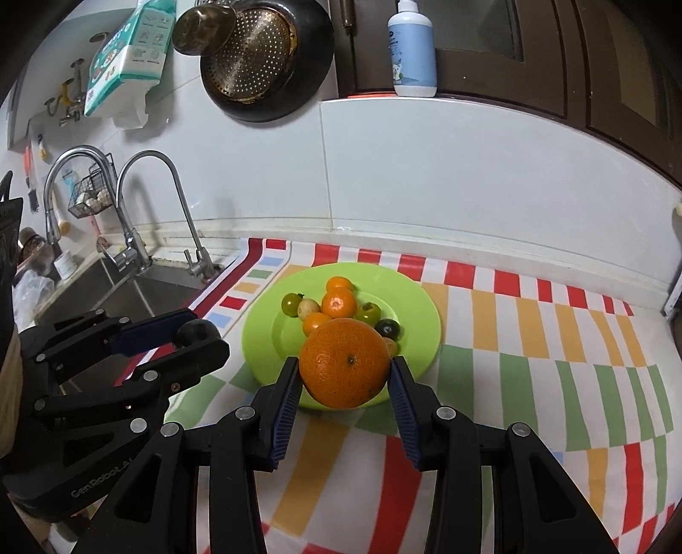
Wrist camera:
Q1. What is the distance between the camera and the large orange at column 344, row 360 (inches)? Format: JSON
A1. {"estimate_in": 3.9}

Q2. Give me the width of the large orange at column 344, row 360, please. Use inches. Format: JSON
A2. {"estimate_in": 1.5}

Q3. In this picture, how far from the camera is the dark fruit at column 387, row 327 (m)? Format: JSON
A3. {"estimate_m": 0.260}

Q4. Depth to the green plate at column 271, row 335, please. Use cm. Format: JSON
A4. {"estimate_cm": 28.4}

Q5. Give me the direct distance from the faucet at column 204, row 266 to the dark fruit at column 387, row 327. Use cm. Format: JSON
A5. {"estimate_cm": 34.0}

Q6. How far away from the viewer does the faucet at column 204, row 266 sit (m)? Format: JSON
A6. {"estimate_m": 0.416}

